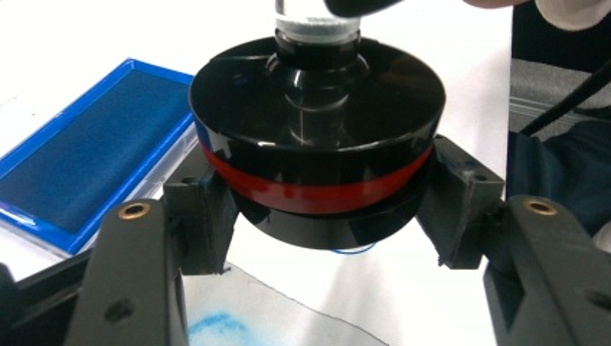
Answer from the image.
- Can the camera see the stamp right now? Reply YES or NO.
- YES.
